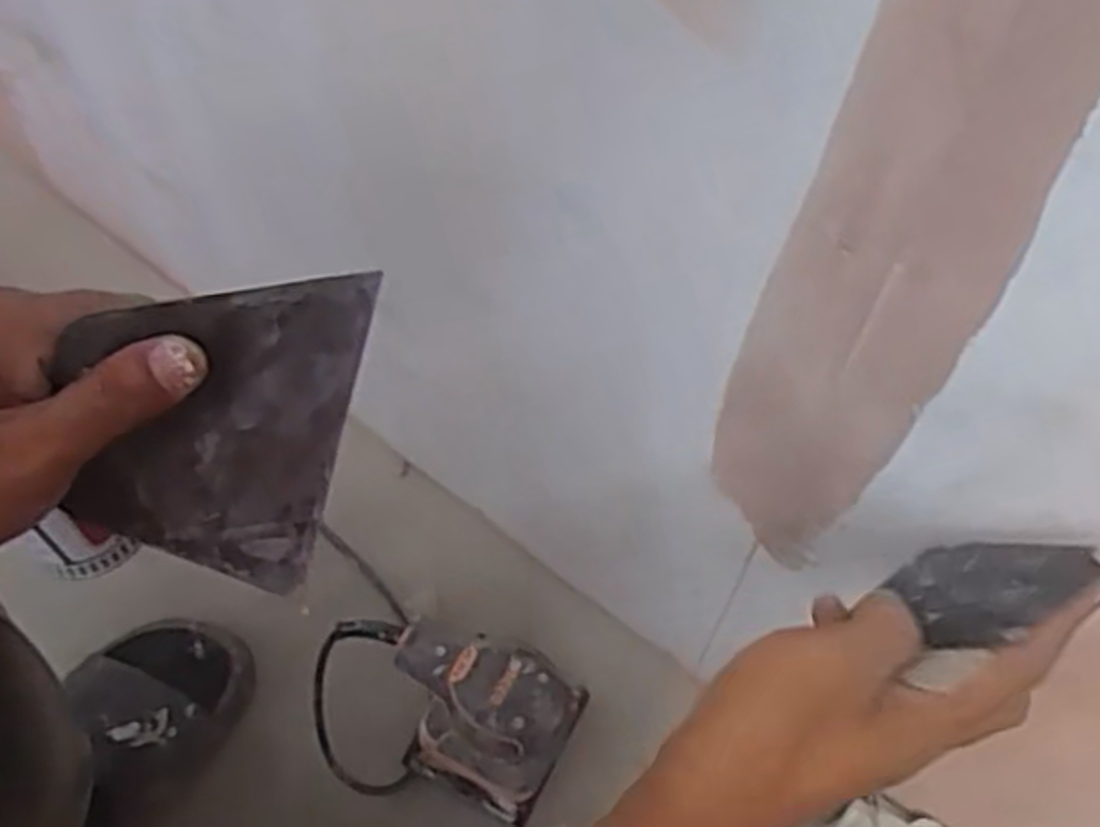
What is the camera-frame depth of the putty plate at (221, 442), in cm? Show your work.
Edges: (46, 366), (361, 364)
Actual size across the line of sight: about 11.1 cm
Apparent size = sqrt((361 - 46)^2 + (366 - 364)^2) = 315 px
Focal length: about 1080 px
Distance = focal length * actual size / apparent size = 1080 * 11.1 / 315 = 38.1 cm
